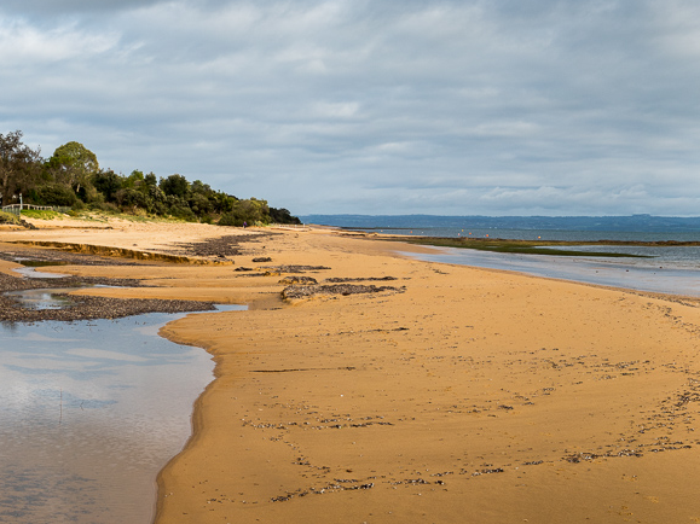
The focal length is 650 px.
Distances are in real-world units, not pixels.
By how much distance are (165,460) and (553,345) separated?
7.44m

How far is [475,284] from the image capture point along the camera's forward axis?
20916mm

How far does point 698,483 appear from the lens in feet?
19.2

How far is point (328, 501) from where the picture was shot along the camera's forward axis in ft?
17.7

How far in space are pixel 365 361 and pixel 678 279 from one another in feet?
97.7

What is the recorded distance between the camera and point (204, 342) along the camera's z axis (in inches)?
509

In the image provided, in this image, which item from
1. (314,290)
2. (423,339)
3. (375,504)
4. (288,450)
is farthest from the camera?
(314,290)

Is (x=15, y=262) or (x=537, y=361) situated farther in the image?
(x=15, y=262)

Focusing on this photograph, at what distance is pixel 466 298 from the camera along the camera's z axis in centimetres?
1761

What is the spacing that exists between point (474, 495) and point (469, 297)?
40.9 feet

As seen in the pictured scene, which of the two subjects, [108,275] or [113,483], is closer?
[113,483]

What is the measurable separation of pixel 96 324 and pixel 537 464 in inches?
455

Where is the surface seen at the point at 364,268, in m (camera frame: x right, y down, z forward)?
(0.60, 0.32, 29.83)

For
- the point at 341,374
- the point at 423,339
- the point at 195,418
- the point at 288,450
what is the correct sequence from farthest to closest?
the point at 423,339 → the point at 341,374 → the point at 195,418 → the point at 288,450

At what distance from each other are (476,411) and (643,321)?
756cm

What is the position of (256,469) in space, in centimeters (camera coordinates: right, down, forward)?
(-90, 199, 618)

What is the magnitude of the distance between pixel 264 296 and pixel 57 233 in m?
36.7

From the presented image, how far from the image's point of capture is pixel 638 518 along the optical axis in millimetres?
5174

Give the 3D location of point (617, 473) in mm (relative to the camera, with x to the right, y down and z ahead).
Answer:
(2325, 1870, 6012)

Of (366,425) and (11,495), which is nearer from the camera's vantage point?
(11,495)

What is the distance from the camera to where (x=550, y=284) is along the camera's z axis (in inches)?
845

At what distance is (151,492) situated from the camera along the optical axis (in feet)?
19.0

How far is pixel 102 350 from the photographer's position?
11.9m
